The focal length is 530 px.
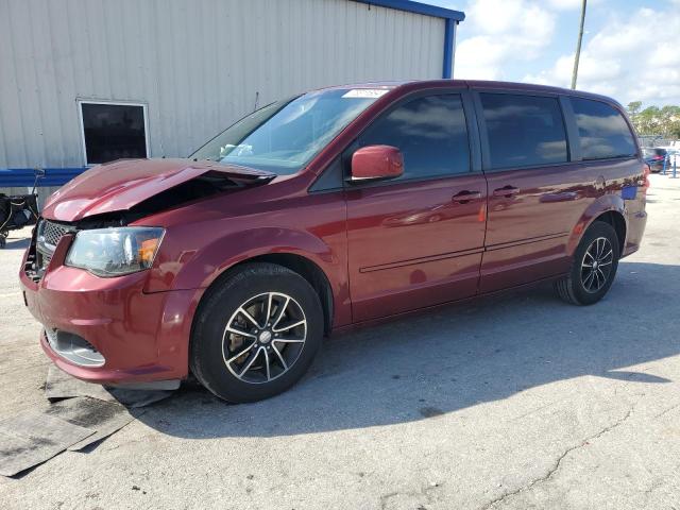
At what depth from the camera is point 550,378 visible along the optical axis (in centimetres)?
338

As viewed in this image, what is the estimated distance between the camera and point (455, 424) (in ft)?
9.29

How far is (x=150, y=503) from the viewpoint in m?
2.20

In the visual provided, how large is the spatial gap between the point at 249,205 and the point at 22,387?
179 centimetres

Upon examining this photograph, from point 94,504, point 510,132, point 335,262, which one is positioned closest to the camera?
point 94,504

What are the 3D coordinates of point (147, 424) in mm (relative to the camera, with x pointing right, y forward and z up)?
(-1020, 2789, -897)

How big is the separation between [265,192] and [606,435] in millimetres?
2213

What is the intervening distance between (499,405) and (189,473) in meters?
1.73

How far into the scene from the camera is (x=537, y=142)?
4.21 meters

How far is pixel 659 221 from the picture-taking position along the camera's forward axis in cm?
1051

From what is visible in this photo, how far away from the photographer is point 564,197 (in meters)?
4.31

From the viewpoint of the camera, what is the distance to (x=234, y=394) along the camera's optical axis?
2920mm

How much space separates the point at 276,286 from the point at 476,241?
160cm

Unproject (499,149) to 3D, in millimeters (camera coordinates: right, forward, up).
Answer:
(1194, 3936, 789)

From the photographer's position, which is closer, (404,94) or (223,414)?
(223,414)

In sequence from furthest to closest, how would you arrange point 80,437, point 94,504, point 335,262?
point 335,262 → point 80,437 → point 94,504

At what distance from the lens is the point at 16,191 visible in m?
9.53

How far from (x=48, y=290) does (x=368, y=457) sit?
1798 mm

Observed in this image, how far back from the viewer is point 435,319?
450 centimetres

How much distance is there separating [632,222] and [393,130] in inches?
119

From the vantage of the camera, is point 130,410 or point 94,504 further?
point 130,410

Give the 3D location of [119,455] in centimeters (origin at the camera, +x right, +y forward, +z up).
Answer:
(-106, 252, -96)

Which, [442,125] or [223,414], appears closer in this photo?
[223,414]
